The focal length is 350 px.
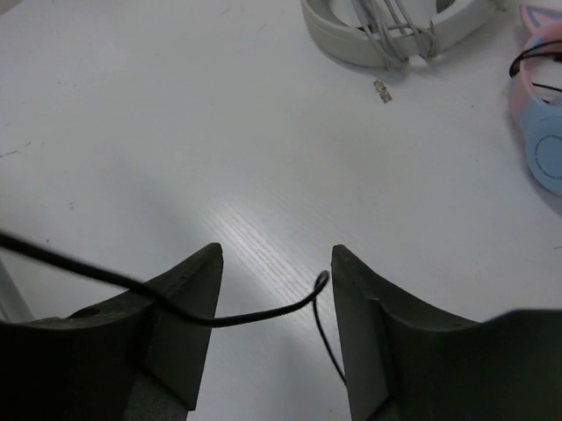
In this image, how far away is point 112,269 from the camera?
31.1cm

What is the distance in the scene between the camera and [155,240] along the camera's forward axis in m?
0.316

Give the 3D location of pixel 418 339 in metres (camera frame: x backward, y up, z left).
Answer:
(-0.051, -0.020, -0.019)

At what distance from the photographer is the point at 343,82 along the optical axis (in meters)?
0.360

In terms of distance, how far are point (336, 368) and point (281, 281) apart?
3.06 inches

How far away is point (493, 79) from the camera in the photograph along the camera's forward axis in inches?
13.06

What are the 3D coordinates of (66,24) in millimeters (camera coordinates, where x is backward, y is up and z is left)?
(-479, 258, 313)

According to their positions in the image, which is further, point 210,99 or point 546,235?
point 210,99

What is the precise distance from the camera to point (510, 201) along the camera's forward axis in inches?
11.04

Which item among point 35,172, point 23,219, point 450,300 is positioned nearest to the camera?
point 450,300

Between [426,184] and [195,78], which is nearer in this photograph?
[426,184]

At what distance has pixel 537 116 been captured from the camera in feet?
0.844

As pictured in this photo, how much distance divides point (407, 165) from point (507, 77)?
0.459ft

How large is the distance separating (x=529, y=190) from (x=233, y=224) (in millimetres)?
252

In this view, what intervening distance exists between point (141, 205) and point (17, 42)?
1.189 ft

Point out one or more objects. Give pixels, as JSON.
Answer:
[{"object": "thin black cable", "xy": [265, 314]}]

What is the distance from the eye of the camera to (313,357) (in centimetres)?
25.5

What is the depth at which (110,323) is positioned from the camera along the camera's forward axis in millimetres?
64
